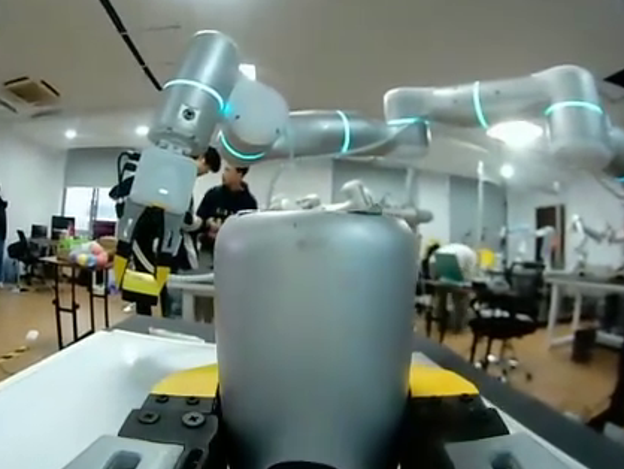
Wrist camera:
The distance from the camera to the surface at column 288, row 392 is 0.06 m.
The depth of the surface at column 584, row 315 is 2.81 m.
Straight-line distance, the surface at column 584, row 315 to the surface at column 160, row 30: 5.55 m.
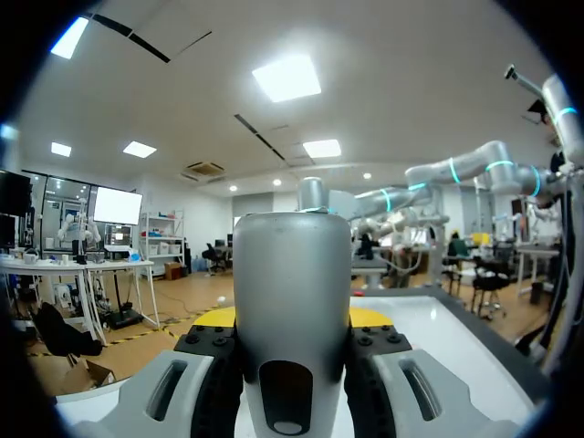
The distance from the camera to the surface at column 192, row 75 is 1.35 m.
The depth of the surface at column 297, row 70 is 1.42 m.
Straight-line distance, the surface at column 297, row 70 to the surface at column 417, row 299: 2.00 m.
